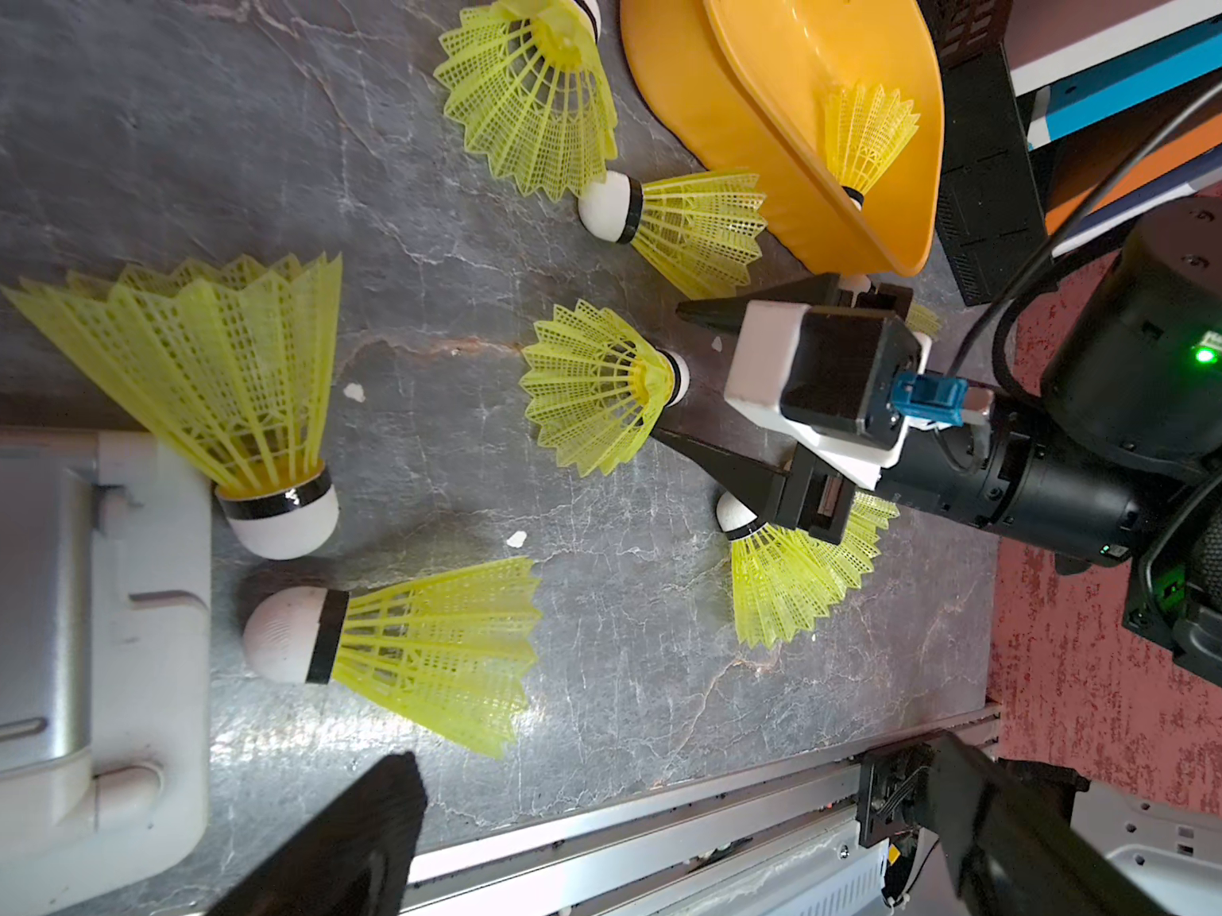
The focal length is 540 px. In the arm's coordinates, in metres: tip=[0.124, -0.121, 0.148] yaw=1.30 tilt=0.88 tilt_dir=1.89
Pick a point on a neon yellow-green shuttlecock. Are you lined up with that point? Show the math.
Neon yellow-green shuttlecock: at (523, 77)
Spot straight below the gripper: (458, 646)
Offset right in the picture ≈ 0.048 m
Offset up in the picture ≈ 0.199 m
Picture right, in the arm's axes = (cos(yaw), sin(yaw)) = (cos(1.30), sin(1.30)) = (0.267, 0.964)
Picture up, in the arm's axes = (-sin(yaw), cos(yaw)) = (-0.964, 0.267)
Move = offset right * picture right + offset up * picture up = 0.048 * (0.267, 0.964) + 0.199 * (-0.964, 0.267) = (-0.179, 0.099) m
Goal = tip + move = (0.124, -0.121) + (-0.179, 0.099) = (-0.055, -0.022) m
Length of the move = sqrt((-0.179)^2 + 0.099^2) = 0.205 m
Lined up (within 0.02 m)? 0.205 >= 0.02, so no
